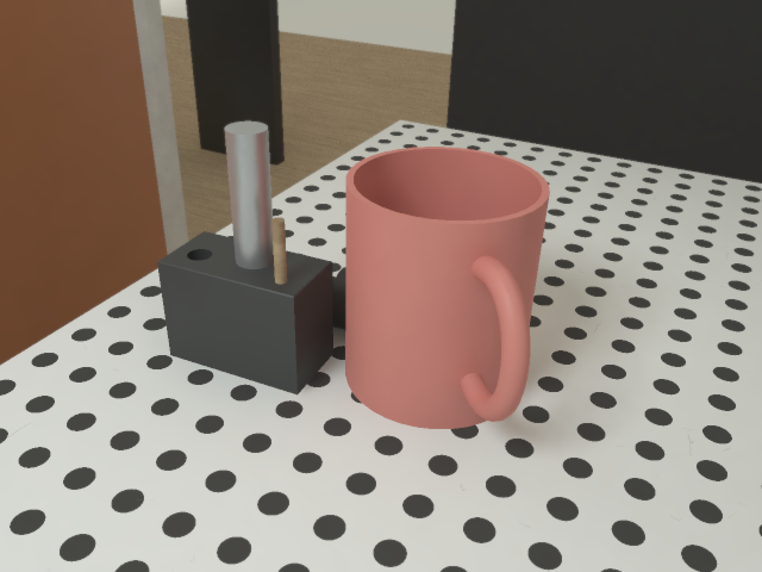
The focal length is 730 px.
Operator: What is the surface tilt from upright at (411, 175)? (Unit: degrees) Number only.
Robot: 0
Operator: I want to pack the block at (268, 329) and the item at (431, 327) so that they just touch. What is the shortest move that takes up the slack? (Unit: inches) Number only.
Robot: 0.3
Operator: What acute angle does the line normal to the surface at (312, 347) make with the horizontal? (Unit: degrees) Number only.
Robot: 0
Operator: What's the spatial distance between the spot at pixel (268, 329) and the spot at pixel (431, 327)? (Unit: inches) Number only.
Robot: 2.9
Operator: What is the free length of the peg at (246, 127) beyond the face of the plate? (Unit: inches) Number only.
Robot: 2.4
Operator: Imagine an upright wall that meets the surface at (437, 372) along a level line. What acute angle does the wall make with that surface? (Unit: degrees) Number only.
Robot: 0
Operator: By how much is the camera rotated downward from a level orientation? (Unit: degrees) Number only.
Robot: 30
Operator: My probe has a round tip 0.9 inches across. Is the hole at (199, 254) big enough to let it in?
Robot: No.
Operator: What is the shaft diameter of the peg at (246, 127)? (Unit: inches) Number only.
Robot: 0.7
